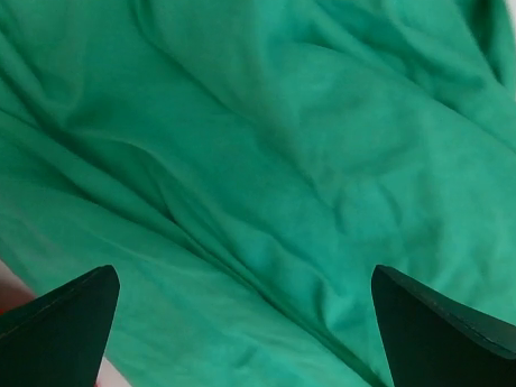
How far do the fingertips need to slide left or right to match up with the green cloth near (280, 172)? In cm, please.
right 1.6 centimetres

Along the tool's pointing axis, how far past the tip is the green cloth near (280, 172)? In cm, please.
approx. 6.3 centimetres

